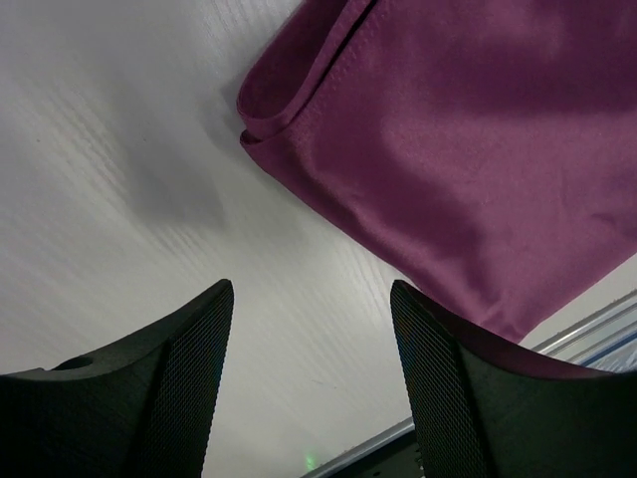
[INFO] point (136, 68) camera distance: 125 millimeters.
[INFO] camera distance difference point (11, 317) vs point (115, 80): 33 millimeters.
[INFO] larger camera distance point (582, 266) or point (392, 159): Point (582, 266).
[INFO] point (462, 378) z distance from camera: 80 millimeters.
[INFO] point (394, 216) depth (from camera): 184 millimeters.
